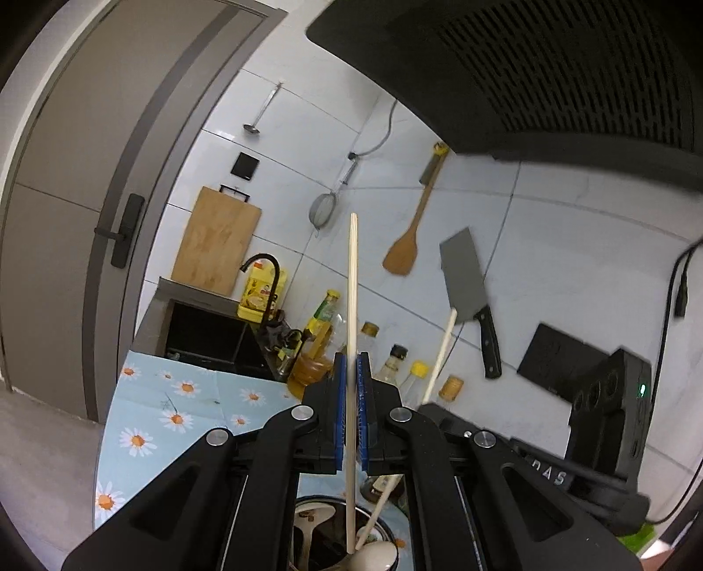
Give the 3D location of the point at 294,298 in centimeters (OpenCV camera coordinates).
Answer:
(-23.5, 1.6, 107.3)

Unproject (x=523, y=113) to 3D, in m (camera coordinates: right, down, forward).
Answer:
(0.301, -0.318, 0.329)

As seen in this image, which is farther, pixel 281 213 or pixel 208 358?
pixel 281 213

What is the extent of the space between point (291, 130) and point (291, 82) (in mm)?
229

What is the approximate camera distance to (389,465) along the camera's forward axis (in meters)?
0.065

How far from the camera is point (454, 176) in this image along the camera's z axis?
57.9cm

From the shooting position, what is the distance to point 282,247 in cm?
107.0

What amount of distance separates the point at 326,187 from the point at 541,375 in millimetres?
1025

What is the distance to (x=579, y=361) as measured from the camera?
0.924 ft

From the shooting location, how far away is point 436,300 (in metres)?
0.537

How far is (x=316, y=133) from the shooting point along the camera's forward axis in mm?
970

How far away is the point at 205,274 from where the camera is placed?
920 mm

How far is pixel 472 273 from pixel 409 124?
0.632 m

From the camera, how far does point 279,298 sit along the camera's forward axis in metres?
1.079

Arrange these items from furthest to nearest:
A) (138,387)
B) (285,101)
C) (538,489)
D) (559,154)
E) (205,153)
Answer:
(285,101) > (205,153) > (138,387) > (559,154) > (538,489)

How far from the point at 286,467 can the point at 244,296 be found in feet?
3.335

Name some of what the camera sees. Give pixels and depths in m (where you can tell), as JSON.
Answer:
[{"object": "round holder", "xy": [308, 505], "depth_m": 0.174}, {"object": "white spoon", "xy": [373, 555]}, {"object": "daisy-print tabletop", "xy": [183, 395], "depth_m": 0.433}]
